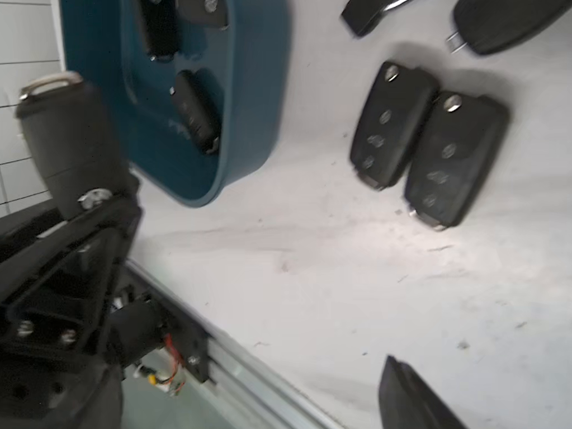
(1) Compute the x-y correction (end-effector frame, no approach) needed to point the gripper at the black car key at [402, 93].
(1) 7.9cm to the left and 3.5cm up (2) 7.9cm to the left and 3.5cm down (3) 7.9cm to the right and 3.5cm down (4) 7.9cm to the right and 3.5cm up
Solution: 4
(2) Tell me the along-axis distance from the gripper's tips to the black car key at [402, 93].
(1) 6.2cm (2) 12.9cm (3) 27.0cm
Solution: 2
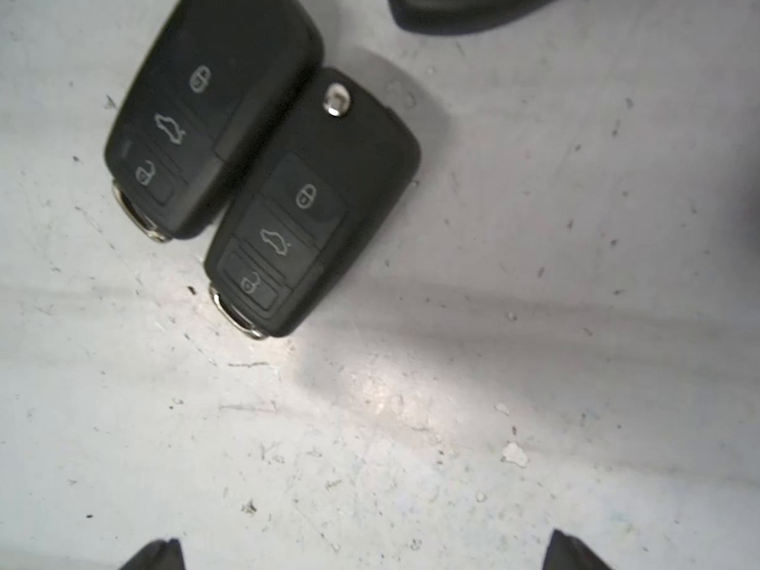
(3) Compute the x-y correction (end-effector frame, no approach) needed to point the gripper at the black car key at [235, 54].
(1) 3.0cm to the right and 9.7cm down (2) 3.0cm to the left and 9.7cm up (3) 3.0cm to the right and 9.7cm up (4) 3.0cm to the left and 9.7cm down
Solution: 2
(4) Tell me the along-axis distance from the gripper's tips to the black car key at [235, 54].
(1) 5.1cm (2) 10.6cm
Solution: 1
